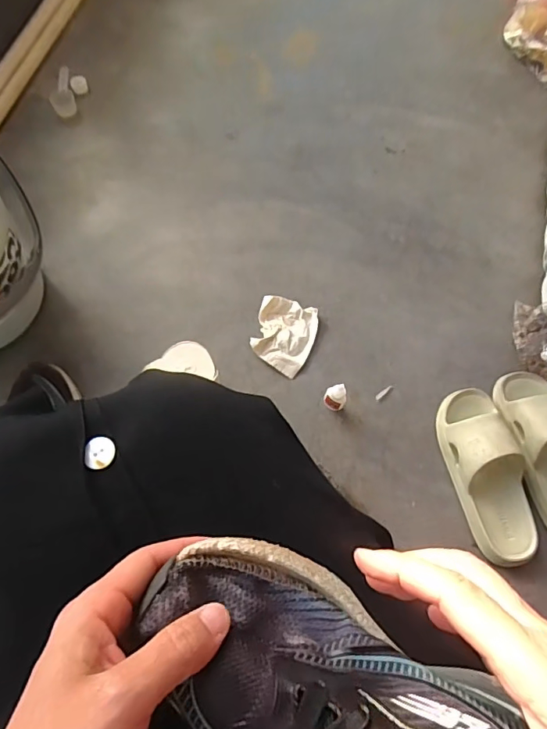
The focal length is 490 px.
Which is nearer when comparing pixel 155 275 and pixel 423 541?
pixel 423 541

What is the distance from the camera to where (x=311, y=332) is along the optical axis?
80.7cm

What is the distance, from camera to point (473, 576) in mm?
217

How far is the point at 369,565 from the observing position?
0.733 feet

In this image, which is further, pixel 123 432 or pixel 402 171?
pixel 402 171

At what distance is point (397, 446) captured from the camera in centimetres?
75.3

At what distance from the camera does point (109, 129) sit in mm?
972

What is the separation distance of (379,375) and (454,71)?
714 mm

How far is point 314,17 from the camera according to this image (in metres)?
1.091

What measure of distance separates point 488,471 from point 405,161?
23.52 inches

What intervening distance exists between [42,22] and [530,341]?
3.763ft

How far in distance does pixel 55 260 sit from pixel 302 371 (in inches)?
18.72

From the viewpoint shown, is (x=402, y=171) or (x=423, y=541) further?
(x=402, y=171)

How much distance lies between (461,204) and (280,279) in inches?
14.47

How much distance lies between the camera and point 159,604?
0.231 metres

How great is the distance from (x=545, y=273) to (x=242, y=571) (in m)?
0.799

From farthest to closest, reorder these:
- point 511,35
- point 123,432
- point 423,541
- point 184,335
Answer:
point 511,35, point 184,335, point 423,541, point 123,432

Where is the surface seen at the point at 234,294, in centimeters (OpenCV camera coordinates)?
(-6.8, -12.0, 83.5)

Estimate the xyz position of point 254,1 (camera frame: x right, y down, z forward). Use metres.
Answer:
(-0.043, -0.819, 1.099)

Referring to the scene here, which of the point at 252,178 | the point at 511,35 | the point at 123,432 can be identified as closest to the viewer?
the point at 123,432

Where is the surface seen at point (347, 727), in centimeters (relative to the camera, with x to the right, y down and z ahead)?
(3.1, 15.4, 20.7)

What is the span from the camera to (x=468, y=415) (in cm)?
73.4

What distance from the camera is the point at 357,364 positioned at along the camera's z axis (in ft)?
2.603
